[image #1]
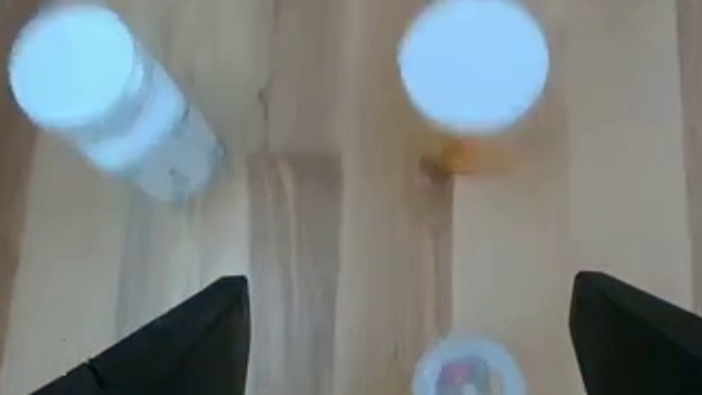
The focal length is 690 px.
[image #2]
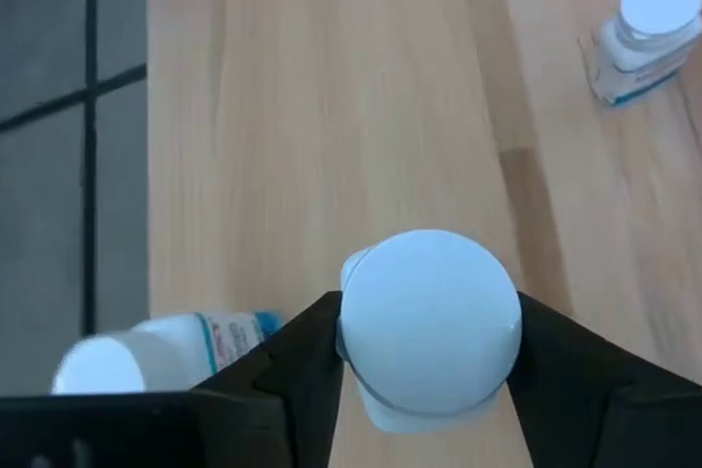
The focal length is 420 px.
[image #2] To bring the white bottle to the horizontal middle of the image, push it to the left.
